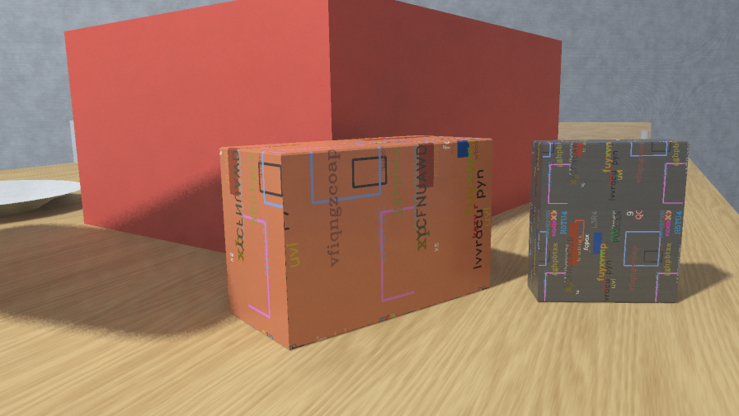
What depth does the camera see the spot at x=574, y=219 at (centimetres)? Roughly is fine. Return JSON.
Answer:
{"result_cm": 29}
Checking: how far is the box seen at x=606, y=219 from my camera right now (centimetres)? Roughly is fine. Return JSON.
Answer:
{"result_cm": 29}
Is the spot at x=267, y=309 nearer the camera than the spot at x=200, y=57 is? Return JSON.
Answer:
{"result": true}
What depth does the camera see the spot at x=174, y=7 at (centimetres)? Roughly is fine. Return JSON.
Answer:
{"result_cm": 267}
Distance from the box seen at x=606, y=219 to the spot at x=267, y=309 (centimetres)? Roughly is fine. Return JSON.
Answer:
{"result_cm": 17}
